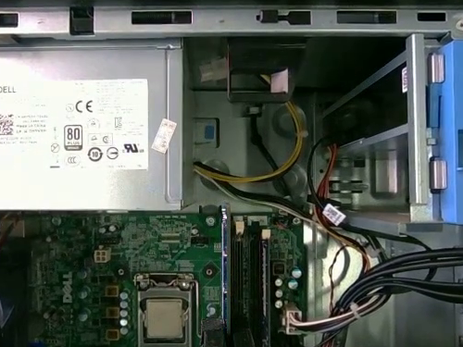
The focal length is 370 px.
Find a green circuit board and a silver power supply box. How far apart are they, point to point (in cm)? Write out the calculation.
Green circuit board: pixel (125, 286), depth ≈ 31.0 cm
Silver power supply box: pixel (61, 125), depth ≈ 17.2 cm
Offset across the image ≈ 11.2 cm
Depth offset = 31.0 - 17.2 = 13.8 cm
Total distance = √(offset across the image² + depth offset²) = √(11.2² + 13.8²) = 17.8 cm
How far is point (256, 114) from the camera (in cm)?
32.1
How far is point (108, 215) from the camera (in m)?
0.314
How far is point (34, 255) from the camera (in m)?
0.313
